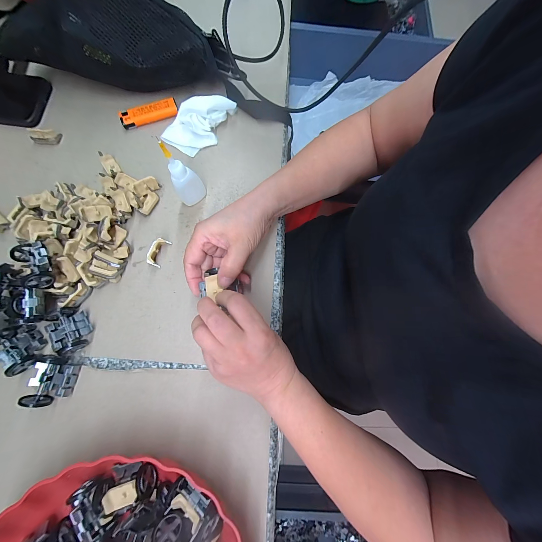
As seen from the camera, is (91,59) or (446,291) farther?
(91,59)

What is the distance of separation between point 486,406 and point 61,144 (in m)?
0.54

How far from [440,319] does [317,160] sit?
0.22 m

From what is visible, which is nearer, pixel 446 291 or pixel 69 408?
pixel 446 291

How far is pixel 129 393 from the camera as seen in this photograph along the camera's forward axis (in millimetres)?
265

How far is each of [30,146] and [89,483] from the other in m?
0.43

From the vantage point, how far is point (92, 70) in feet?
1.02

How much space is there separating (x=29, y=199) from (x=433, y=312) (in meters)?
0.46

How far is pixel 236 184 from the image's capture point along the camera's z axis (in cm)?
32.7

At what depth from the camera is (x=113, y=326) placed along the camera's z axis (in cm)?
28.0

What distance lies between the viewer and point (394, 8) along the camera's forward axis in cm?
140.7

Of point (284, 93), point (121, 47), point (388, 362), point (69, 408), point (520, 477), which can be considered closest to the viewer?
point (520, 477)

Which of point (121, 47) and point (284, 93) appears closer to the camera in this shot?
point (121, 47)

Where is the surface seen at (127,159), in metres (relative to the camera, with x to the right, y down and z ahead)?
(-0.204, -0.159, 0.335)

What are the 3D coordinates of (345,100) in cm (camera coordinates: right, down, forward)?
(21.5, -49.1, 67.7)

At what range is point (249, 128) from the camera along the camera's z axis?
1.127 ft

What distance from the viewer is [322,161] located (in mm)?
287

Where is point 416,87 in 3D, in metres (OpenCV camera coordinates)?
(0.145, -0.183, 0.234)

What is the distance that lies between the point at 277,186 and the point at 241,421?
0.27 meters

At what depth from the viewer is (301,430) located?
8.78 inches

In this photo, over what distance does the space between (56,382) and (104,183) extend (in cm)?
24.9

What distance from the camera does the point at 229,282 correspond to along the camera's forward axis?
0.24 m

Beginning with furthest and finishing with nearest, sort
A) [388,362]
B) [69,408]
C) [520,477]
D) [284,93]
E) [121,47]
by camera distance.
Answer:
1. [284,93]
2. [121,47]
3. [69,408]
4. [388,362]
5. [520,477]
